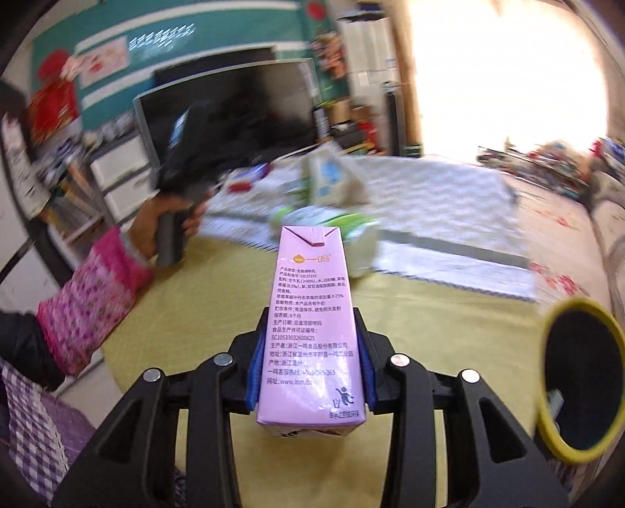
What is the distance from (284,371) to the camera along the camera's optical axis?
0.08 m

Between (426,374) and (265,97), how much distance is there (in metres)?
1.97

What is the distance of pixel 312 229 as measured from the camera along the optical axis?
138mm

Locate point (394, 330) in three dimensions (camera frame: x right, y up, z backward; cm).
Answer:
(6.9, -6.1, -18.2)

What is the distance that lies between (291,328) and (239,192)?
1.473 feet

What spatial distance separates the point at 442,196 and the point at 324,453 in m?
0.37

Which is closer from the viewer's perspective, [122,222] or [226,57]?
[122,222]

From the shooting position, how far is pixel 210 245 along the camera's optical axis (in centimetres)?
34.0

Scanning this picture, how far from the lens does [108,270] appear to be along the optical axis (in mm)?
225

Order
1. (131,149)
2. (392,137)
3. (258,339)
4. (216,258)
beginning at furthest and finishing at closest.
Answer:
(392,137), (131,149), (216,258), (258,339)

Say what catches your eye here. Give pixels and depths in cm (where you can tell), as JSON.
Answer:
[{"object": "yellow-rimmed black bin", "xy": [579, 386]}, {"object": "pink rectangular drink carton", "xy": [311, 312], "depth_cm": 10.0}]

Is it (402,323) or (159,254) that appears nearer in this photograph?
(402,323)

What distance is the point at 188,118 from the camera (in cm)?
23.2

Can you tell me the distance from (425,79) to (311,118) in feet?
4.82

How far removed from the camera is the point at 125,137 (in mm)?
860

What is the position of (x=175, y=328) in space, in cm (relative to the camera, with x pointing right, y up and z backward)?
(-14.5, -7.8, -22.2)

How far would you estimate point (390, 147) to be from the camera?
220.6cm

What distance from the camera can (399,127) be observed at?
6.722ft
